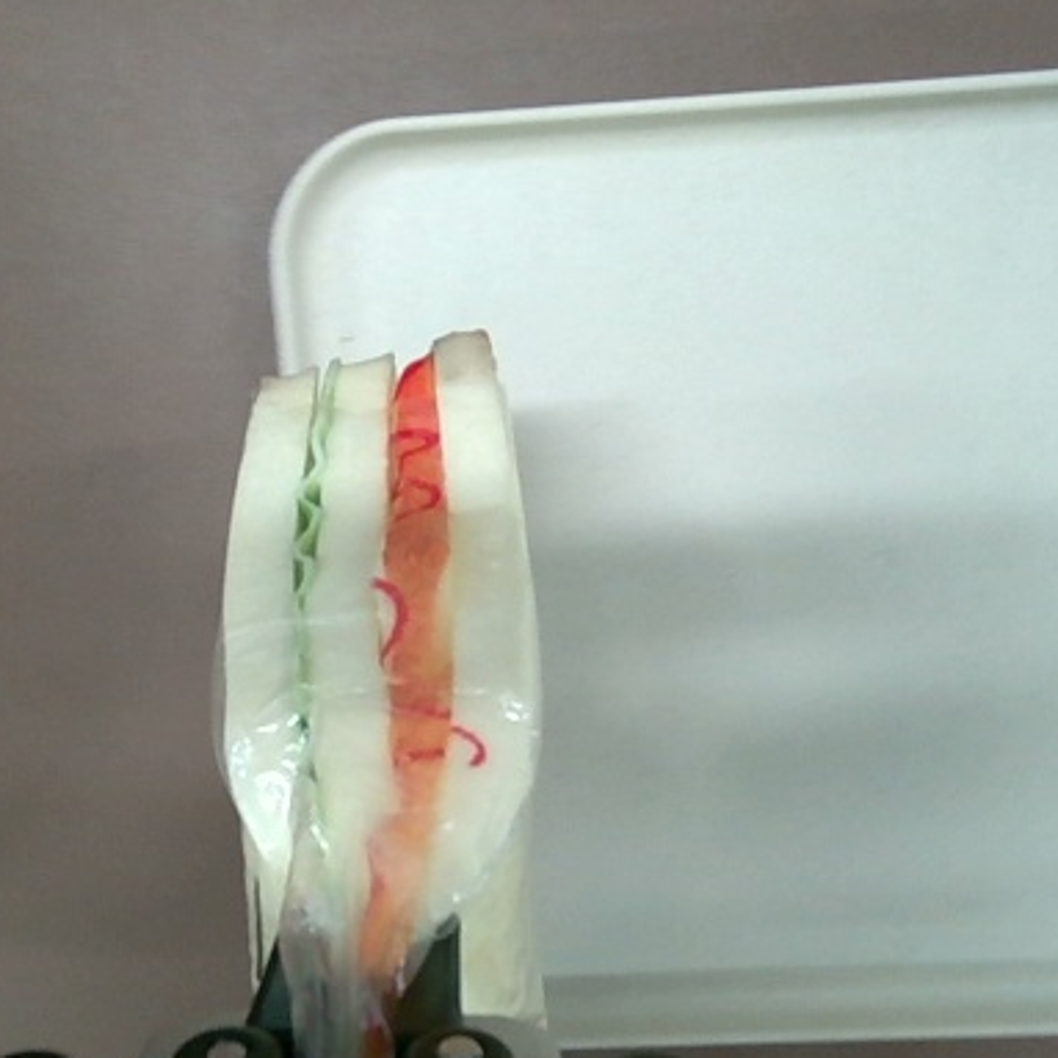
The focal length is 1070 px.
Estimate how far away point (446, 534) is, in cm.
17.6
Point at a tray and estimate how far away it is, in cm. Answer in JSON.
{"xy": [924, 390], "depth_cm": 28.6}
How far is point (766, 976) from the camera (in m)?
0.33
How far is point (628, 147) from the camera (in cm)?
27.5
